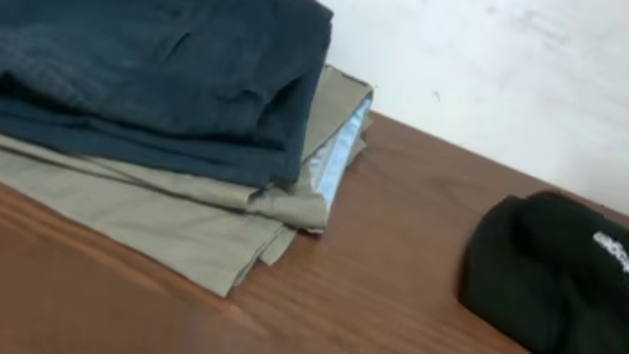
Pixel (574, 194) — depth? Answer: 24.1 inches
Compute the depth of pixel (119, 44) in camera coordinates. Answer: 16.6 inches
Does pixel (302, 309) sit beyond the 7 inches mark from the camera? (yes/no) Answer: yes
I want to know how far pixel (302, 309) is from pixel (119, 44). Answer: 9.1 inches
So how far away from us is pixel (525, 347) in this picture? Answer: 15.1 inches
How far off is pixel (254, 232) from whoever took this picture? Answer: 14.5 inches
